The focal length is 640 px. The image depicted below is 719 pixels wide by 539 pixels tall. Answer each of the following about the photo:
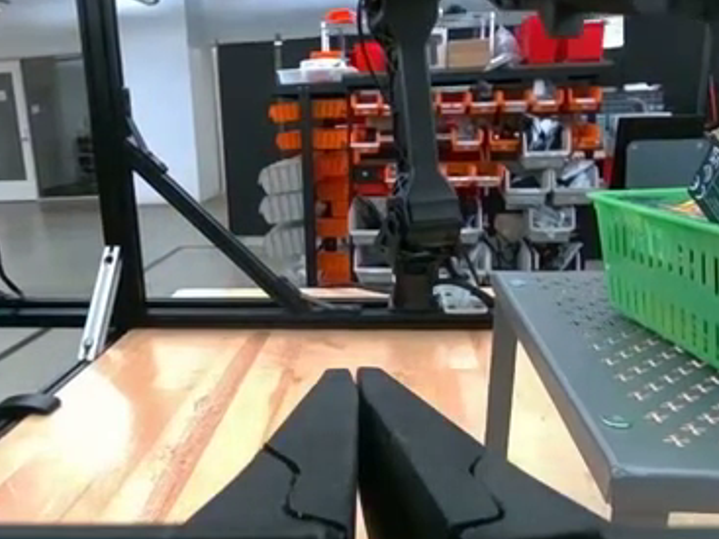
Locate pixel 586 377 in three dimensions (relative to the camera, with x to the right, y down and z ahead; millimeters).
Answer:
(84, 40, 246)

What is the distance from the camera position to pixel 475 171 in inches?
90.33

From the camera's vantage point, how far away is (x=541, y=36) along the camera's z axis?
2.140m

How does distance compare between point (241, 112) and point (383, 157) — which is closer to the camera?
point (383, 157)

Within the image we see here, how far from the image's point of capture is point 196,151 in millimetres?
4686

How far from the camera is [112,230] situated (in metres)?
0.751

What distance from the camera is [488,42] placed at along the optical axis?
214.7 centimetres

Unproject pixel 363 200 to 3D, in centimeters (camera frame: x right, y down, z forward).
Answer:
(0.6, -26.0, 244.2)

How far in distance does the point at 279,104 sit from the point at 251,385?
224.6cm

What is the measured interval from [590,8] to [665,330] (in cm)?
28.5

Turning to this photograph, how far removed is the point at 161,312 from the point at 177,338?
0.060m

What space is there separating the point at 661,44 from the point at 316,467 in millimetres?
4220

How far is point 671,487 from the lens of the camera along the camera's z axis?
183 millimetres

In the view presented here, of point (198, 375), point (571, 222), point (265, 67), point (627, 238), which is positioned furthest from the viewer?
point (265, 67)

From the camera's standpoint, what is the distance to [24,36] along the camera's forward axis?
4370mm

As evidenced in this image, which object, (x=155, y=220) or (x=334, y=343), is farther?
(x=155, y=220)

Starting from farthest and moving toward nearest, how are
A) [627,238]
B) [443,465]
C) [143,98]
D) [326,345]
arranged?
[143,98] > [326,345] > [627,238] > [443,465]

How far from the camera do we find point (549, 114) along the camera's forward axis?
86.26 inches

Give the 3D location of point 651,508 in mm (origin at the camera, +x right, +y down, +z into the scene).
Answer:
(81, 67, 185)

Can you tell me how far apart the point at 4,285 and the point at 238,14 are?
4.173 meters

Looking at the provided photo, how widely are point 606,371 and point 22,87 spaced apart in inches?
200.19

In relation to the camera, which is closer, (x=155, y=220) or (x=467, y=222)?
(x=467, y=222)

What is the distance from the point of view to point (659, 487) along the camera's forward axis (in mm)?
183
